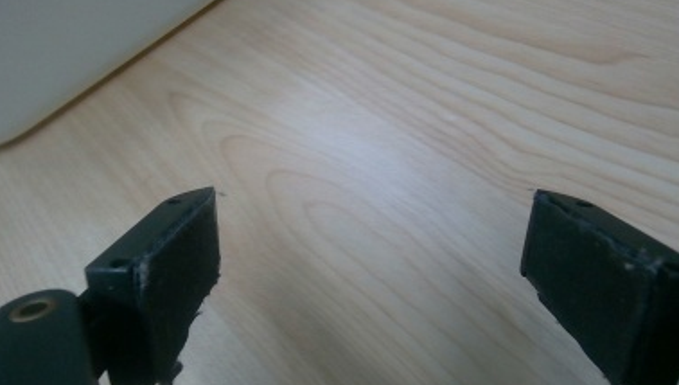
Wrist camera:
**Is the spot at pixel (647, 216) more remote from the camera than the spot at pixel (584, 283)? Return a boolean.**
true

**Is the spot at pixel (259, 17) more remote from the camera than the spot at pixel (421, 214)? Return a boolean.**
true

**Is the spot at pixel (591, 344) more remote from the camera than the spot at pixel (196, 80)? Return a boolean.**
false

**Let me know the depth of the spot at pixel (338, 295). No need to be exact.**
123 millimeters from the camera.

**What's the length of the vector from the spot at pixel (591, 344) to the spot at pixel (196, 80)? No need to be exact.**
My estimate is 184 millimeters.

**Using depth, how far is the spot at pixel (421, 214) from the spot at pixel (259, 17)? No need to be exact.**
It's about 145 millimeters.

